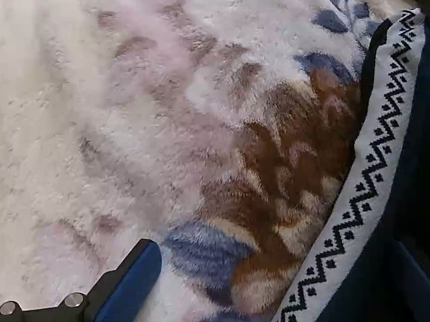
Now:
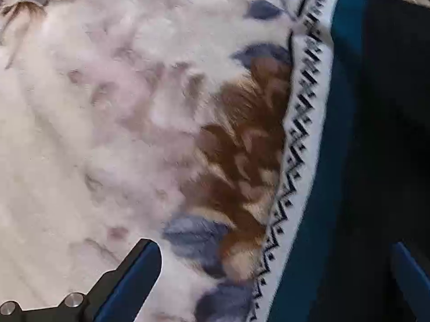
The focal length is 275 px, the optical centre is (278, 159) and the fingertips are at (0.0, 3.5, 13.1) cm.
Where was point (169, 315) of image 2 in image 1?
out of view
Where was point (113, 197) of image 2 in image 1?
[112, 177]
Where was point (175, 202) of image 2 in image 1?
[191, 204]
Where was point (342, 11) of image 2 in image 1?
[428, 47]
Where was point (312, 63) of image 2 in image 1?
[396, 89]
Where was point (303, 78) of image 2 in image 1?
[386, 103]
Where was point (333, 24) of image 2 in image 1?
[422, 56]
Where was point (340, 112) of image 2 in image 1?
[411, 148]
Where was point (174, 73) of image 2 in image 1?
[226, 53]
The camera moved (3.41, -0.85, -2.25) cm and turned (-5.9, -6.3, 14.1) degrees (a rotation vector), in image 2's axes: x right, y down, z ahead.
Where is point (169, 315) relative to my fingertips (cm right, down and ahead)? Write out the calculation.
In image 1: out of view, so can't triangulate
Depth by eye ≈ 12.4 cm
Right of the camera ≈ -5.9 cm
Down from the camera ≈ 8.5 cm
From the fingertips = (right, down, depth) − fingertips = (-5.9, 8.5, 12.4) − (0.0, 3.5, 13.1) = (-5.9, 5.0, -0.7) cm
Would closing now pinch that exact spot? no
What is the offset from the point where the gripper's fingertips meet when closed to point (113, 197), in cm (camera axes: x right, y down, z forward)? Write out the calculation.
In image 1: (112, 177)
Lens distortion: too large to triangulate
Depth by eye ≈ 12.6 cm
Right of the camera ≈ -8.7 cm
Down from the camera ≈ 2.0 cm
From the fingertips = (right, down, depth) − fingertips = (-8.7, 2.0, 12.6) − (0.0, 3.5, 13.1) = (-8.7, -1.5, -0.5) cm
Would closing now pinch that exact spot? no
